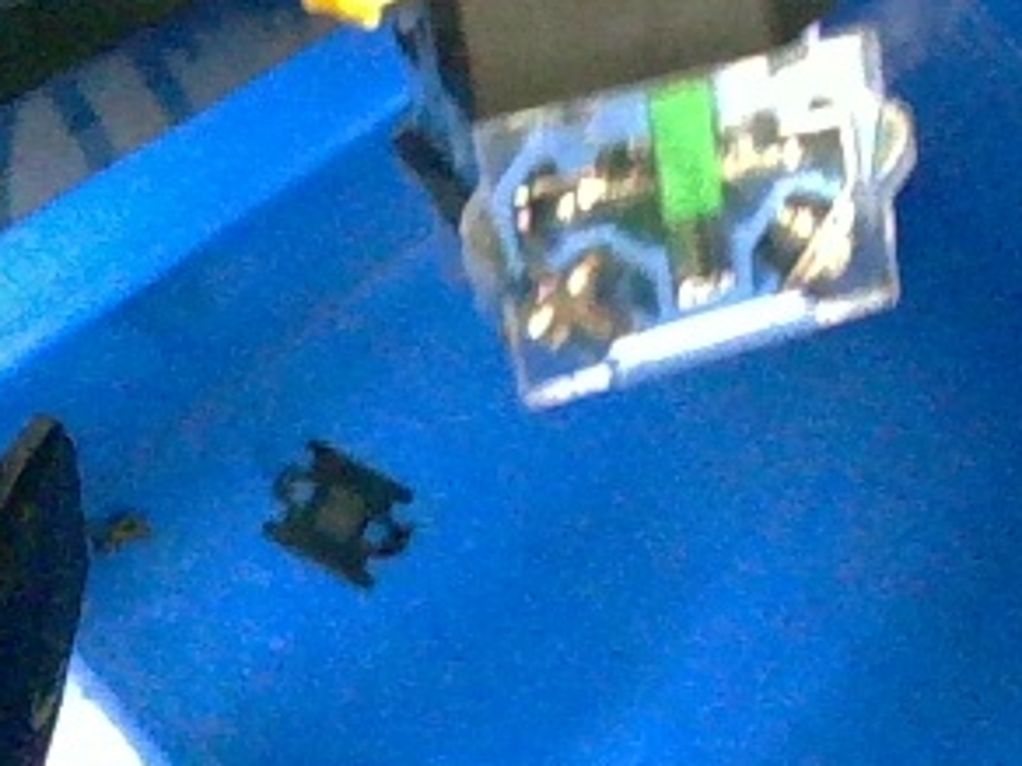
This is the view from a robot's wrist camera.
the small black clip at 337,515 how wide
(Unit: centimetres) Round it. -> About 4 cm across.
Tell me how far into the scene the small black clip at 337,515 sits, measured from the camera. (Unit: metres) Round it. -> About 0.36 m.
